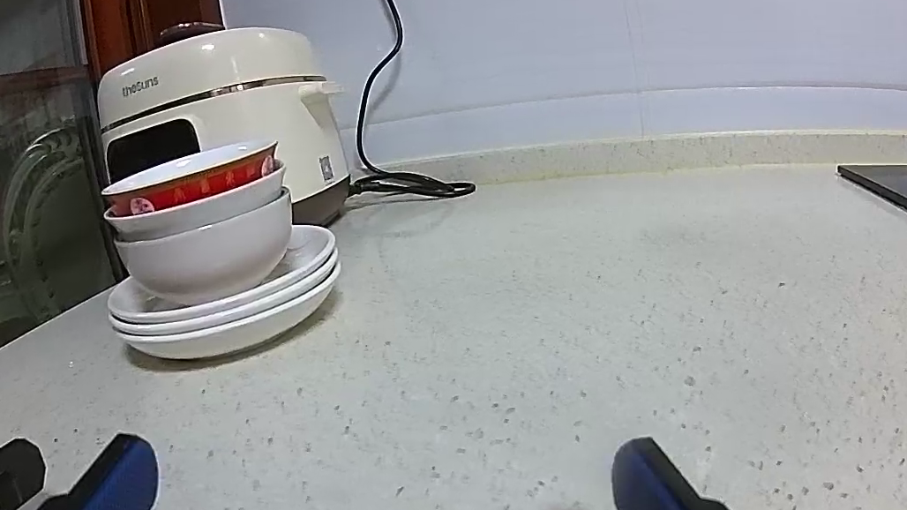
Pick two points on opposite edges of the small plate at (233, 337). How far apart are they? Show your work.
Real span ≈ 11.2 cm
Edge pixels: (146, 353), (327, 294)
Span in the image = √((327 - 146)² + (353 - 294)²) = 190 px
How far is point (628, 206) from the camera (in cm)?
43.8
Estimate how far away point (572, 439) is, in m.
0.174
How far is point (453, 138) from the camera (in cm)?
65.2
